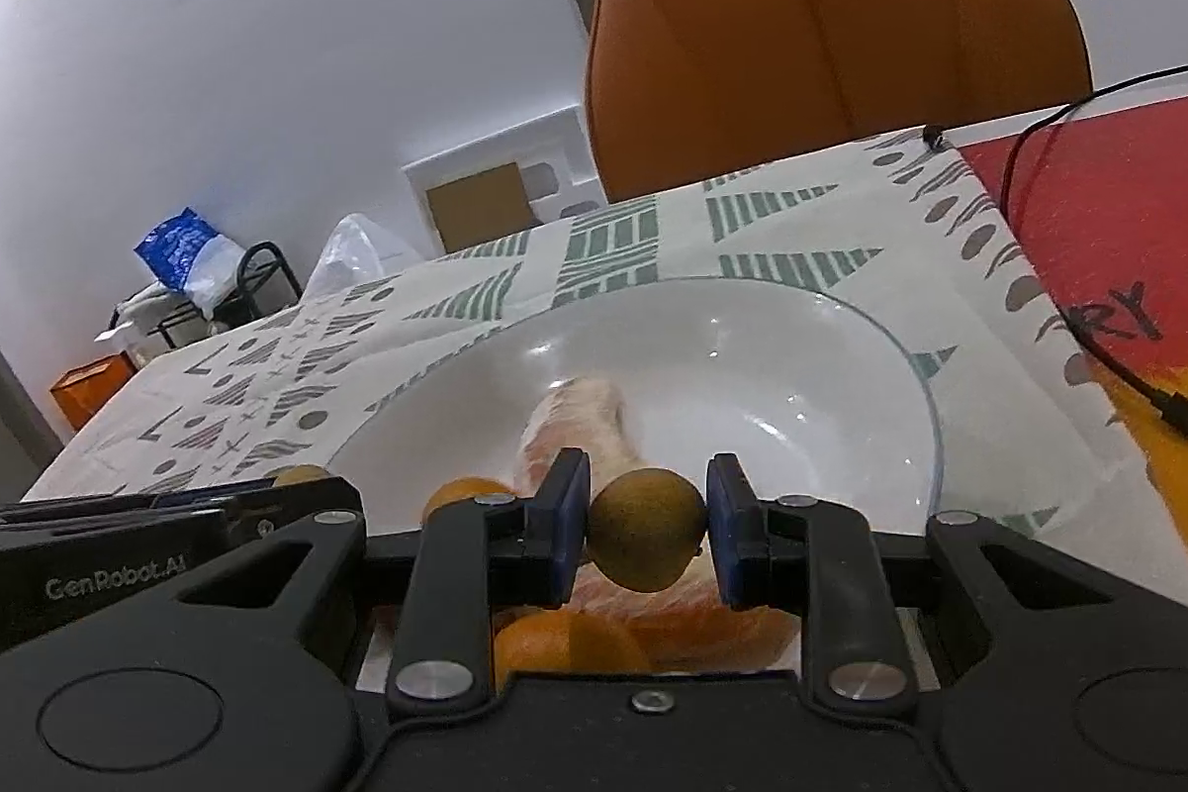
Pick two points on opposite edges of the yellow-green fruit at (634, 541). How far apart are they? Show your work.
Physical size ≈ 2.1 cm
Edge pixels: (610, 578), (678, 475)
Size in pixels = √((678 - 610)² + (578 - 475)²) = 123 px
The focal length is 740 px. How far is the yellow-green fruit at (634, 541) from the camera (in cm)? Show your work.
Depth = focal length × physical size / size in pixels = 740 × 2.1 / 123 = 12.6 cm
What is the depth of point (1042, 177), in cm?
33.9
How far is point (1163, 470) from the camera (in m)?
0.174
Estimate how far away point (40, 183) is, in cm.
173.5
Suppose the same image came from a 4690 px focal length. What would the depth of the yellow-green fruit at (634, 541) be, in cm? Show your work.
Depth = focal length × physical size / size in pixels = 4690 × 2.1 / 123 = 80.1 cm
